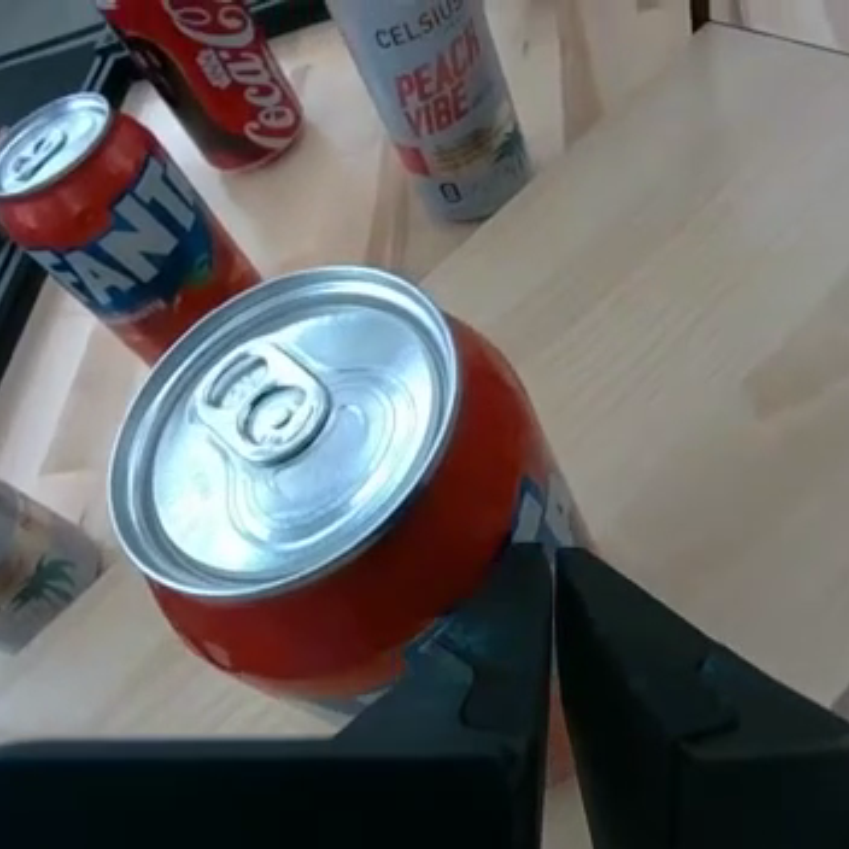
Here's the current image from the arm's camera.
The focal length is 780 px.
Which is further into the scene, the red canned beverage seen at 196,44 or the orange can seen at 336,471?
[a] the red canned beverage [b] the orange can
[a] the red canned beverage
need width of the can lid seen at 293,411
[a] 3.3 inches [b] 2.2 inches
[b] 2.2 inches
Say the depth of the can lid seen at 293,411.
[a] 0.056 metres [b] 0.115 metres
[b] 0.115 metres
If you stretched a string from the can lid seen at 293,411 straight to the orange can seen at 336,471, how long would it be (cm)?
1.2 centimetres
